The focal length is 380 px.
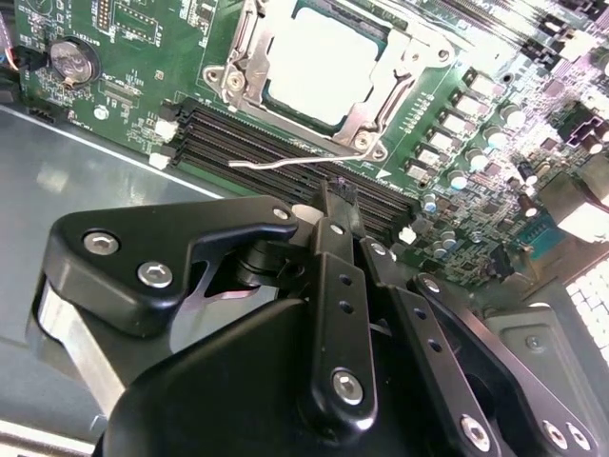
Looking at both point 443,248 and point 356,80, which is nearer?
point 356,80

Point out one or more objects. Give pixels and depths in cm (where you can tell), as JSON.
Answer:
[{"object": "silvery cover", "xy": [376, 116], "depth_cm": 18.4}, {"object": "chip", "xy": [324, 62], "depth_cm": 16.8}, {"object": "thin wire lever", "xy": [277, 165]}]

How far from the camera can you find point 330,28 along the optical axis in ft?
0.521

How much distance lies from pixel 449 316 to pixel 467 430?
0.045 metres

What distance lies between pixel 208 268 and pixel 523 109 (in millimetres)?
167

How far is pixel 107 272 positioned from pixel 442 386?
0.068 meters

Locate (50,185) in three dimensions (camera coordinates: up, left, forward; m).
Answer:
(0.020, 0.124, 0.183)

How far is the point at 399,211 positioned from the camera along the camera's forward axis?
8.71 inches

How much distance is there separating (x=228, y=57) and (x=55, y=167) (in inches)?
4.17

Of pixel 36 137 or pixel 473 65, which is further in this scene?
pixel 36 137

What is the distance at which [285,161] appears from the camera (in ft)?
0.682

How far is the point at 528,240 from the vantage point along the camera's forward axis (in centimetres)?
22.1

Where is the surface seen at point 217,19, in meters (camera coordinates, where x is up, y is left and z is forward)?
(0.094, 0.039, 0.169)

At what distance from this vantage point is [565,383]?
0.548 ft

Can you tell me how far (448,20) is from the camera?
0.158m

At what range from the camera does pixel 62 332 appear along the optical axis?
2.92 inches

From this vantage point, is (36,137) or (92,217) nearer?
(92,217)

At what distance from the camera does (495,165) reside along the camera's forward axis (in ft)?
0.649
